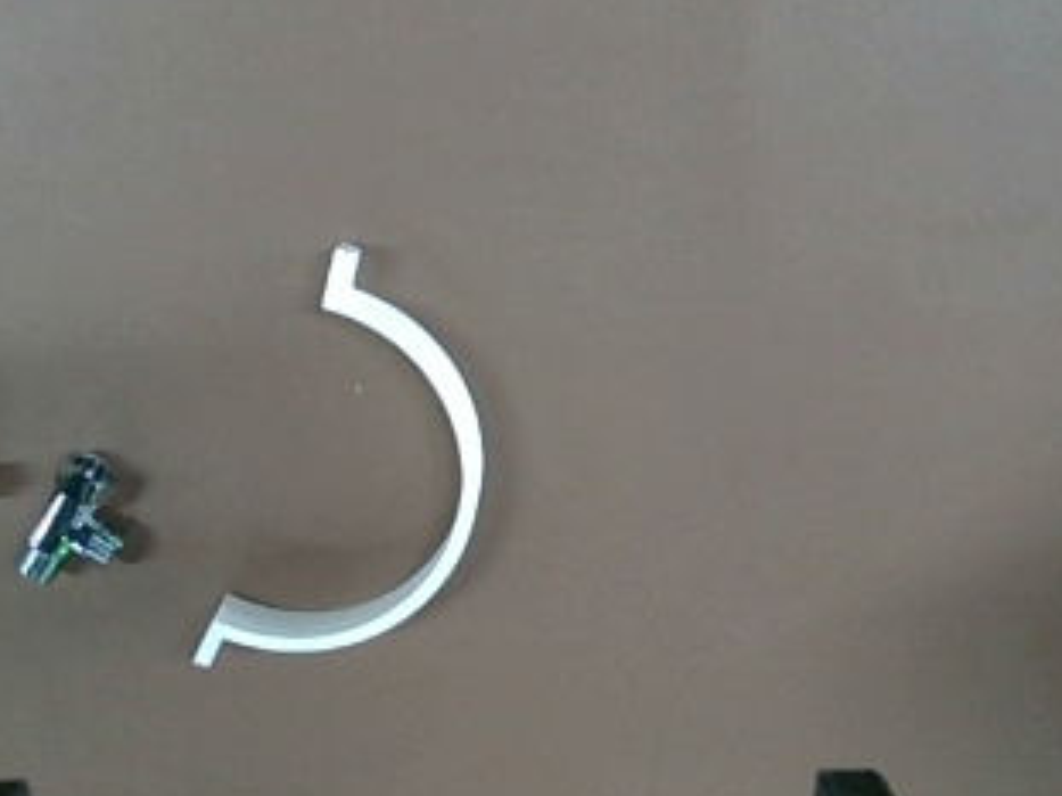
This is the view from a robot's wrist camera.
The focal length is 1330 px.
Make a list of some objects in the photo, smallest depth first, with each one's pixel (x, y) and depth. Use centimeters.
1. small metal connector: [70, 531]; 57.5 cm
2. white curved plastic part: [257, 626]; 58.4 cm

